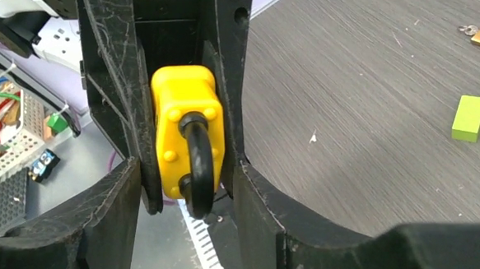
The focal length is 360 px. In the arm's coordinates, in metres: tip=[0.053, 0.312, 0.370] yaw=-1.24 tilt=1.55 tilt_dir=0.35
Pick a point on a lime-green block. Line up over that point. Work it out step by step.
Lime-green block: at (471, 117)
Spot straight below the gripper: (186, 168)
Gap right in the image: about 0.196 m
Gap up in the image: about 0.190 m
Image right, in the arm's axes = (cos(yaw), sin(yaw)) = (cos(-1.24), sin(-1.24)) = (0.325, -0.946)
Image up, in the arm's axes = (-sin(yaw), cos(yaw)) = (0.946, 0.325)
Move = gap right * image right + gap up * image up = 0.196 * (0.325, -0.946) + 0.190 * (0.946, 0.325) = (0.243, -0.124) m
New position = tip + move = (0.053, 0.312) + (0.243, -0.124) = (0.296, 0.188) m
Distance to move = sqrt(0.243^2 + (-0.124)^2) = 0.273 m
Lined up before the move (within 0.02 m)? 0.273 >= 0.02, so no
